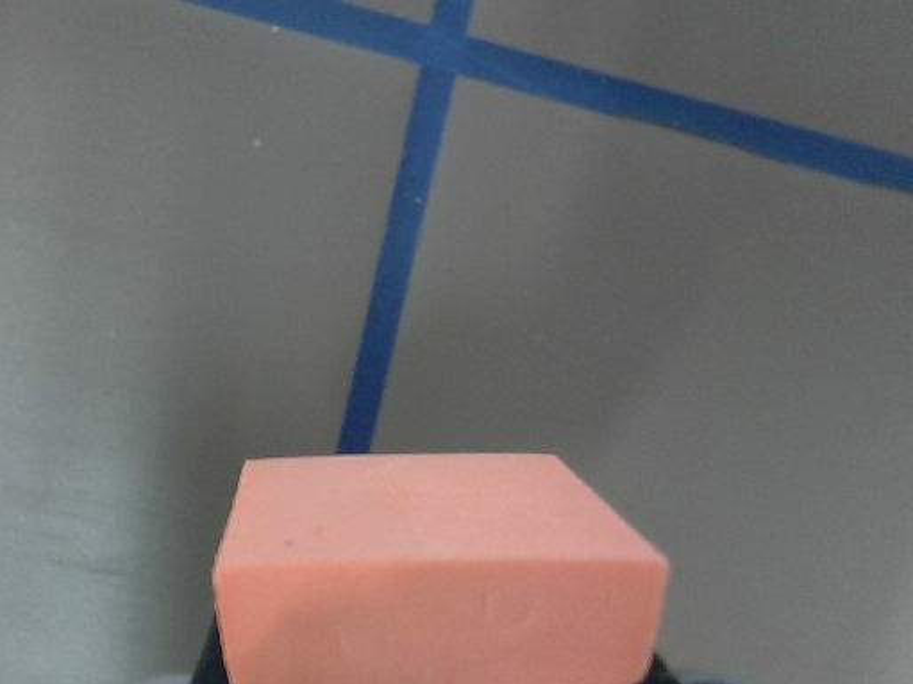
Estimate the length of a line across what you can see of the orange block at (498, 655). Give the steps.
True span ≈ 6.1 cm
Edges: (226, 655), (651, 655)
Apparent span = 651 − 226 = 425 px
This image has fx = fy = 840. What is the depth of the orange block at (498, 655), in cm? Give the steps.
Depth = focal length × true span / apparent span = 840 × 6.1 / 425 = 12.1 cm
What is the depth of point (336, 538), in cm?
12.5
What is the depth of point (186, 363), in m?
0.24
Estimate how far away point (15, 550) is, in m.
0.25
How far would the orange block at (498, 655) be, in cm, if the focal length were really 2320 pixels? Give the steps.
Depth = focal length × true span / apparent span = 2320 × 6.1 / 425 = 33.3 cm
